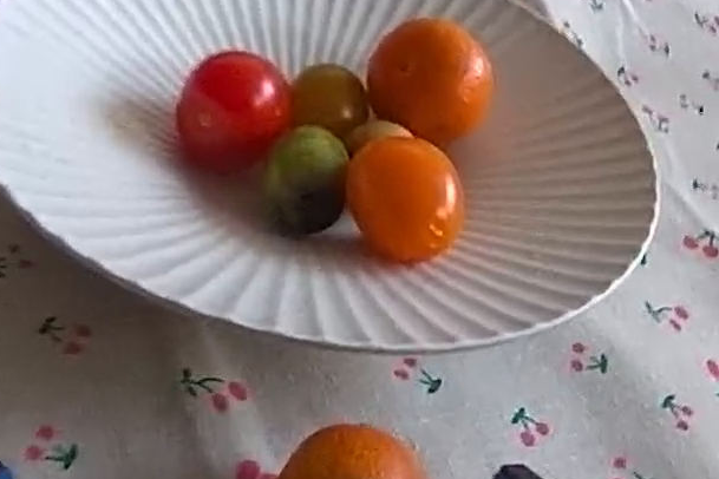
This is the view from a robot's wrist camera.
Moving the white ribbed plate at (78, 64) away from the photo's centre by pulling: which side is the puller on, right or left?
left
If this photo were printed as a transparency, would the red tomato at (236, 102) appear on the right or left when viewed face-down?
right
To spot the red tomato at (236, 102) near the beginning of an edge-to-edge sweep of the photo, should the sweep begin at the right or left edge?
left
